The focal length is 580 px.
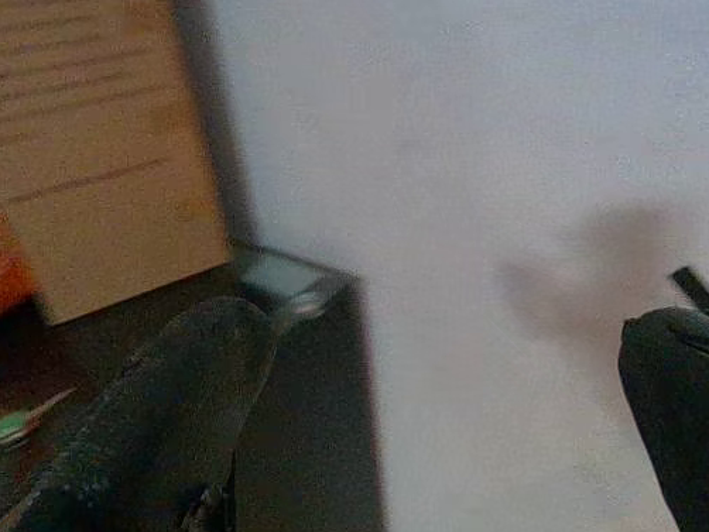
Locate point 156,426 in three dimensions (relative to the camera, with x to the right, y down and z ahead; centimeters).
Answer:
(-2.2, 1.8, 6.6)

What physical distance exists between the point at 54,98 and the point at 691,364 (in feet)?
1.557

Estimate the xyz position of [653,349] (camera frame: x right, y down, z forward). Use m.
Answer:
(0.046, 0.013, 0.086)

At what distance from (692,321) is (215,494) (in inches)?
2.87

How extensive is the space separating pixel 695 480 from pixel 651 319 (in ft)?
0.083

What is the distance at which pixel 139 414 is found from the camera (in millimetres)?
66

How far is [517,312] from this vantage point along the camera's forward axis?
1.630 ft

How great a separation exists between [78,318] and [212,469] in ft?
1.633

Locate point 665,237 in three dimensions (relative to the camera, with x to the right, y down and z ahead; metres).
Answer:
(0.213, -0.020, 0.380)

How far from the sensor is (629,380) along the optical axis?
0.094m

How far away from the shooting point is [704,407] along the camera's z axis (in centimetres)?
7.2

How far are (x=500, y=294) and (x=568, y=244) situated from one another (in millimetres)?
85

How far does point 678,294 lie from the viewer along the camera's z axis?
38.9cm

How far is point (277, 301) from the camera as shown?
1.779 ft

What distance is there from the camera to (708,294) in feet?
1.231

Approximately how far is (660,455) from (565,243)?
0.373 meters

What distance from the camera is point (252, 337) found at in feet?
0.300

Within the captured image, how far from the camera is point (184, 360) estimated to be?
0.250 ft
